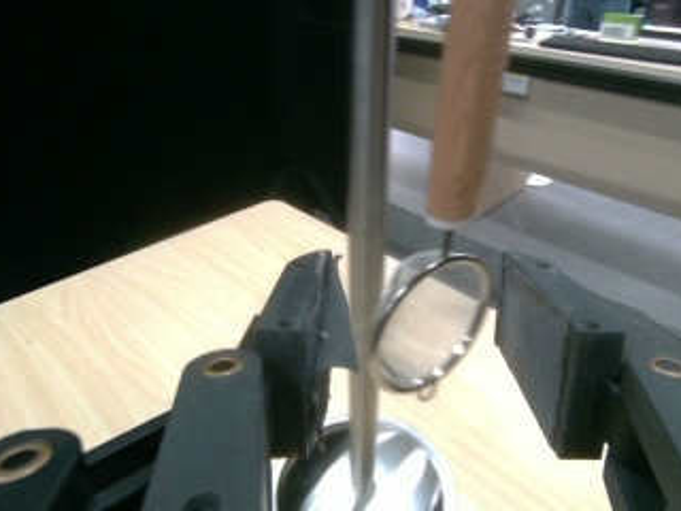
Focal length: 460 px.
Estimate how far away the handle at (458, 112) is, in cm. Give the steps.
Physical size ≈ 1.8 cm
Opposite edges: (438, 110), (495, 117)
Size in pixels = sqrt((495 - 438)^2 + (117 - 110)^2) = 57 px
Depth = focal length * physical size / size in pixels = 460 * 1.8 / 57 = 14.5 cm
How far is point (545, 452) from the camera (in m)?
0.394
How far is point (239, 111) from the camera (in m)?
1.191
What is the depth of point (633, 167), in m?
1.370
